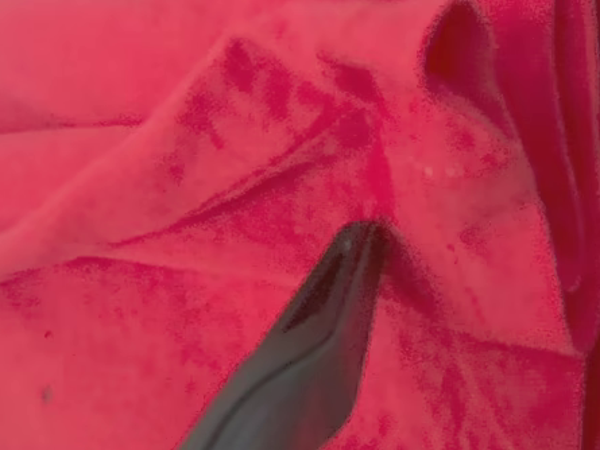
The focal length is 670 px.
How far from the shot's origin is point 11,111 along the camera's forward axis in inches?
6.62

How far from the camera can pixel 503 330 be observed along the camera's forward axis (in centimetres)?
9.2

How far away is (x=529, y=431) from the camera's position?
9.7 centimetres

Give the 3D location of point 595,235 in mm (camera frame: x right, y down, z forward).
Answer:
(40, 2, 86)

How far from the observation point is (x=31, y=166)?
0.150 meters

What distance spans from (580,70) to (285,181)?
0.054m

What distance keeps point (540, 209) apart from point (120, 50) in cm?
9.1

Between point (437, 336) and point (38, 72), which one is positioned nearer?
point (437, 336)

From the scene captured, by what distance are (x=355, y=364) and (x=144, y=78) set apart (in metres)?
0.075

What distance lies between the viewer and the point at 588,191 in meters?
0.085

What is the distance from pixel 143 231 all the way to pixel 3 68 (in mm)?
57

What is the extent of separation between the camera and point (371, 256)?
100 millimetres

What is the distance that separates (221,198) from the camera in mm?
122

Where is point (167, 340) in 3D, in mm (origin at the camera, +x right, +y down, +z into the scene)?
(-25, 23, 144)

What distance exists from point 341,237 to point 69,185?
59mm

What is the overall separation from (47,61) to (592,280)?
0.119 metres

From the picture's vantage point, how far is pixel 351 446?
0.390ft

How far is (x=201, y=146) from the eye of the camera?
117 mm

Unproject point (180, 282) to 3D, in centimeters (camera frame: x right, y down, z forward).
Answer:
(-2.3, 1.1, 14.4)
